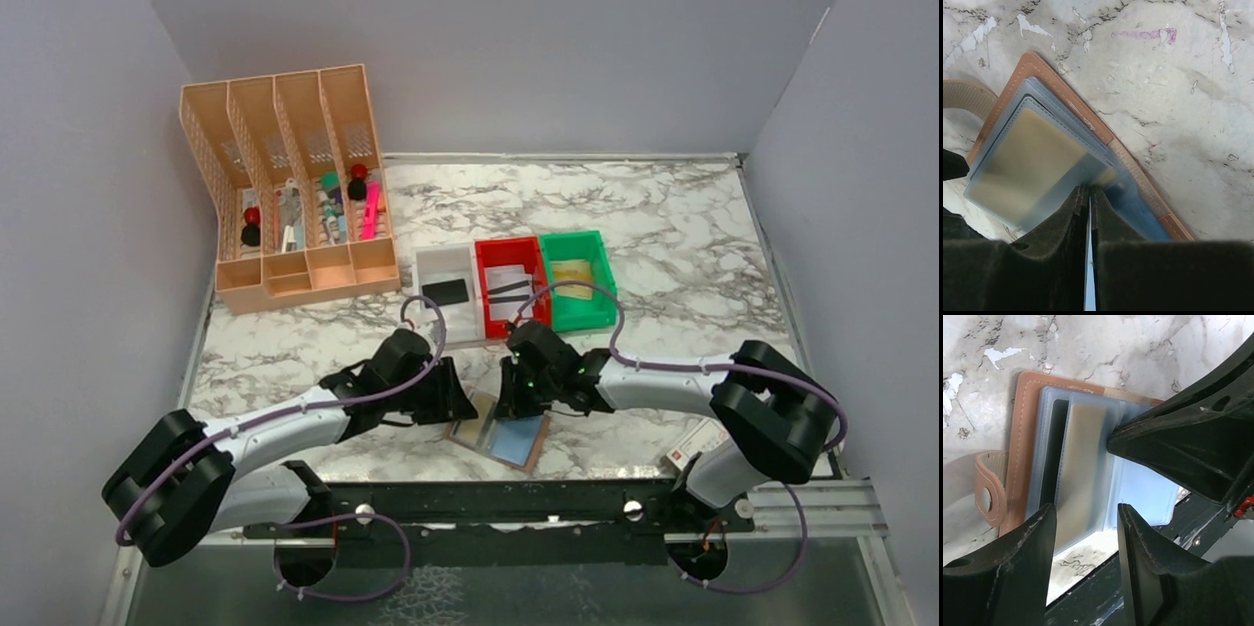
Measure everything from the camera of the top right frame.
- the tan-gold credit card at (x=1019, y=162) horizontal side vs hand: left
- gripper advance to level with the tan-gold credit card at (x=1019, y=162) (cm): 1.4
